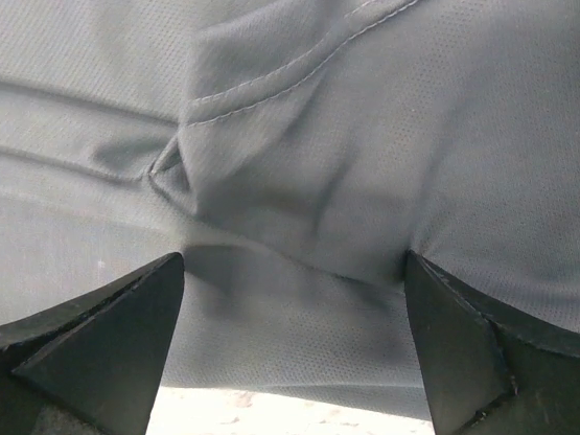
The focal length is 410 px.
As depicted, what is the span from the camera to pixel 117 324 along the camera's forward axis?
0.100m

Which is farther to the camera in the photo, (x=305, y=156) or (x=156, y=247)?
(x=156, y=247)

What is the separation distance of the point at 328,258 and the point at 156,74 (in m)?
0.085

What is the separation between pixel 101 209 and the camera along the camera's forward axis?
0.152m

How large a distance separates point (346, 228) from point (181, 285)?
62mm

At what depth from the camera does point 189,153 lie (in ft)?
0.445

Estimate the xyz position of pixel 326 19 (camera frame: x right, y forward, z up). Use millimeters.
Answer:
(11, 119, 58)

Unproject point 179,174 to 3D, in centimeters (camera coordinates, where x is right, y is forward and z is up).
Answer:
(-3.8, 14.3, 1.5)

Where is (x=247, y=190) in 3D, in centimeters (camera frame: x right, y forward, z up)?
(-1.4, 14.1, 0.9)

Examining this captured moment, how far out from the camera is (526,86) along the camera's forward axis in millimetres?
122

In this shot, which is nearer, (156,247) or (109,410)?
(109,410)

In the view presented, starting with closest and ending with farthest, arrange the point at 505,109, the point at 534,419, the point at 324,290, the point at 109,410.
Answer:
the point at 534,419 → the point at 109,410 → the point at 505,109 → the point at 324,290

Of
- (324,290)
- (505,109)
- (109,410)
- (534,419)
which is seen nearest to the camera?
(534,419)

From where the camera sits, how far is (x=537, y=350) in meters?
0.063

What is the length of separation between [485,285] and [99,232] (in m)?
0.144

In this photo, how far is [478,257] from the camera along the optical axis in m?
0.144

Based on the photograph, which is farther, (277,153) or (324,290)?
(324,290)

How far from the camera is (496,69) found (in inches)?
4.75

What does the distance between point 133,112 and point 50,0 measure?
1.57 inches

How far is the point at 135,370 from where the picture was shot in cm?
11.0

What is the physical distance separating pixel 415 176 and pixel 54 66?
0.404 ft

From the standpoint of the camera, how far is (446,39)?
0.388 ft

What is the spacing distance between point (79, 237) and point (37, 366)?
0.317 feet
